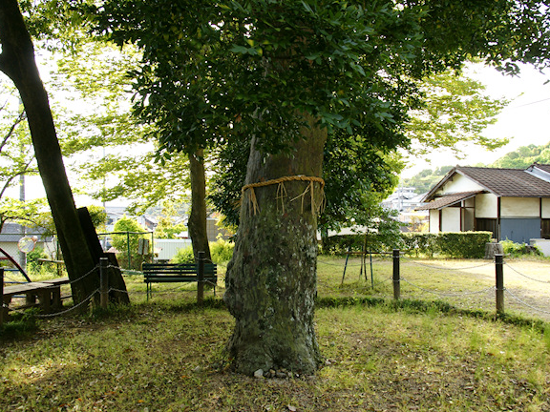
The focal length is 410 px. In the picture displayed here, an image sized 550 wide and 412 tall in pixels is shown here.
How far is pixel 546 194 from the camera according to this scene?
753 inches

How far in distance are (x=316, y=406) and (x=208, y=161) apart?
1043 cm

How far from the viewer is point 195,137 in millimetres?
3742

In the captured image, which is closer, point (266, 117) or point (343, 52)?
point (343, 52)

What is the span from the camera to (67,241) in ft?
25.4

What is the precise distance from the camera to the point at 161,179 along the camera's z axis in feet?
45.6

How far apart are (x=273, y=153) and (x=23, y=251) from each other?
1550 centimetres

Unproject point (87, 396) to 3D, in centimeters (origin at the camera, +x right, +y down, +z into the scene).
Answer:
(-187, 191, 427)

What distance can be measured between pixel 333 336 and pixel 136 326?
3.27 m

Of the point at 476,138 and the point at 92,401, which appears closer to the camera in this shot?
the point at 92,401

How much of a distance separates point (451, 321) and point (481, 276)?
7.04m

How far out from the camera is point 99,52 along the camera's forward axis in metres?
12.2

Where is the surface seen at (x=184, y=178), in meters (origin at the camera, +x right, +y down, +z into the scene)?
(-3.08, -0.94, 14.39)

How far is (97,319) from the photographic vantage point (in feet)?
24.4

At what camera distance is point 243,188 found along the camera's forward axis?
4.91 m

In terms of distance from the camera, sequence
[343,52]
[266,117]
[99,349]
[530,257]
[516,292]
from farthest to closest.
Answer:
[530,257], [516,292], [99,349], [266,117], [343,52]

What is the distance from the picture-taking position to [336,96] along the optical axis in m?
3.13

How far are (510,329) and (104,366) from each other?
5.82 meters

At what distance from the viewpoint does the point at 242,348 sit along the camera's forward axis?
4.69 m

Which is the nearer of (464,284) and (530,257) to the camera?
(464,284)

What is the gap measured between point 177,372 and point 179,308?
11.7 feet

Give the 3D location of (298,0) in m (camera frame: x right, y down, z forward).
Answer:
(0.17, -1.44, 2.88)

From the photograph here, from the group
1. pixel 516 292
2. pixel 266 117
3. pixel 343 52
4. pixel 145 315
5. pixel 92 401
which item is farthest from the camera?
pixel 516 292
